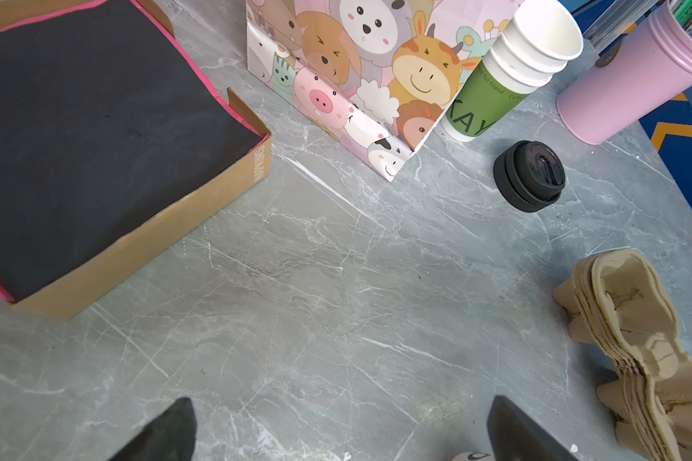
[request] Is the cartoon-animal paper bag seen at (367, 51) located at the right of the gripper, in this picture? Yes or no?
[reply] Yes
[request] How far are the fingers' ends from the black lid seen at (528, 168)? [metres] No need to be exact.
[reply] Straight-line range from the fingertips to the black lid seen at (528, 168): 0.39 metres.
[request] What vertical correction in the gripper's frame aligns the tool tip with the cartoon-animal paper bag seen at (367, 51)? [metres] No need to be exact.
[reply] In the gripper frame, the vertical correction needed to align with the cartoon-animal paper bag seen at (367, 51) is 0.11 metres up.
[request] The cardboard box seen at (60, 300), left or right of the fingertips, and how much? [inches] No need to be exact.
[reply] The left/right displacement of the cardboard box seen at (60, 300) relative to the tool tip is 8 inches to the left.
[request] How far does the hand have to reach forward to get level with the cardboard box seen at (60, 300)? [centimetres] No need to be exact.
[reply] Along the tool axis, the cardboard box seen at (60, 300) sits beyond the tool tip by 10 centimetres.
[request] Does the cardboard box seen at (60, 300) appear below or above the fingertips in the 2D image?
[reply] The cardboard box seen at (60, 300) appears above the fingertips in the 2D image.
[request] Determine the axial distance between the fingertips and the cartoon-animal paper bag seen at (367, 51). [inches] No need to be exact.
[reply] Counting only the direction the gripper points, the cartoon-animal paper bag seen at (367, 51) is ahead of the jaw tips by 9 inches.
